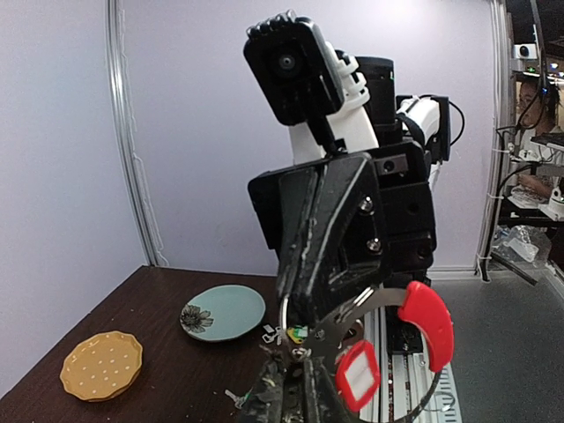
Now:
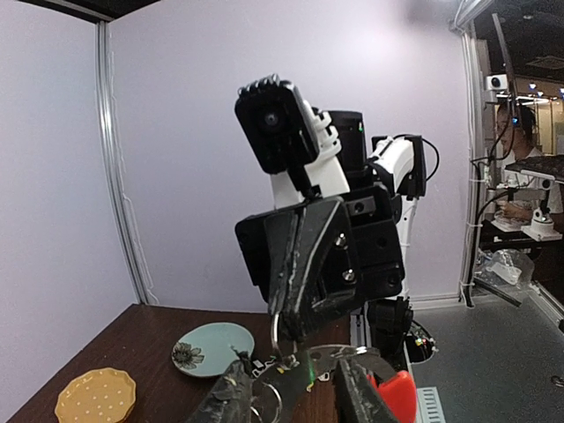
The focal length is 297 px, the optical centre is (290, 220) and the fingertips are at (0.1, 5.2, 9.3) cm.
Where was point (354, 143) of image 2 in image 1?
[384, 93]
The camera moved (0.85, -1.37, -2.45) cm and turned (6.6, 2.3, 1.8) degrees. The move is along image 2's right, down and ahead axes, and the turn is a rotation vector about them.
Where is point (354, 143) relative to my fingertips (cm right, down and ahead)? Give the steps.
In image 1: (384, 93)
Lens distortion: too large to triangulate
Estimated depth ≈ 23.5 cm
Right of the camera ≈ 5.3 cm
Down from the camera ≈ -6.3 cm
From the fingertips = (right, down, depth) - fingertips = (5.3, -6.3, 23.5) - (0.1, 5.2, 9.3) = (5.2, -11.5, 14.2) cm
Is that point where the fingertips would close? no
